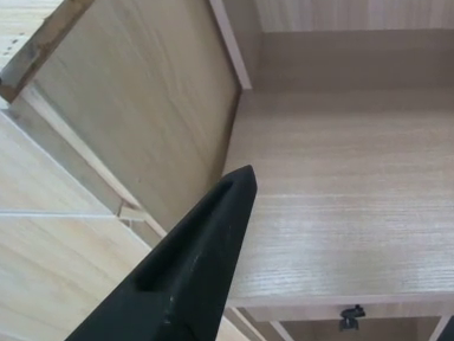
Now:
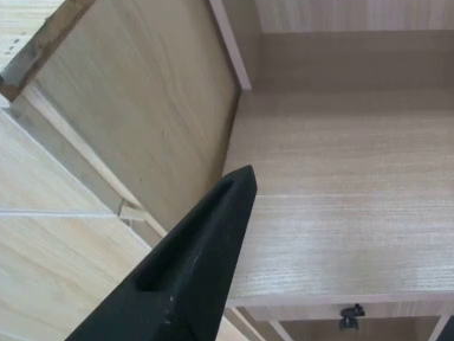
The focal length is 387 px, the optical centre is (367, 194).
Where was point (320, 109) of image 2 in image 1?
[321, 109]
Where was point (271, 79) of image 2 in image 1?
[271, 79]
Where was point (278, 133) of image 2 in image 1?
[278, 132]
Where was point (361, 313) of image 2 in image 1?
[361, 313]
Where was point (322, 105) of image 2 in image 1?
[322, 105]
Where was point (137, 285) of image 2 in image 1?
on the gripper
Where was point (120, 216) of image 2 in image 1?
[119, 216]
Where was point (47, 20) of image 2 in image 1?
[46, 20]
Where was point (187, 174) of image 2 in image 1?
[187, 174]
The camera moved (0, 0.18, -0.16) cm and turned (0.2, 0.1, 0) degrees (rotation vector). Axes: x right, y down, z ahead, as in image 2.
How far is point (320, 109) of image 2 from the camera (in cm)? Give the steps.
In image 1: (321, 109)
Lens distortion: small
Corrected for the turn = (321, 109) rotated by (-0.2, -0.1, 0) degrees = (320, 110)
Parallax in y = 110 - 109 = 1 px, too small to triangulate
Depth ≈ 57.4 cm
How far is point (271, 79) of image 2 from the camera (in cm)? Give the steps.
In image 1: (271, 79)
Lens distortion: small
Corrected for the turn = (271, 79) rotated by (-0.2, -0.1, 0) degrees = (270, 80)
Parallax in x = 270 - 271 = -1 px, too small to triangulate
Depth ≈ 60.8 cm
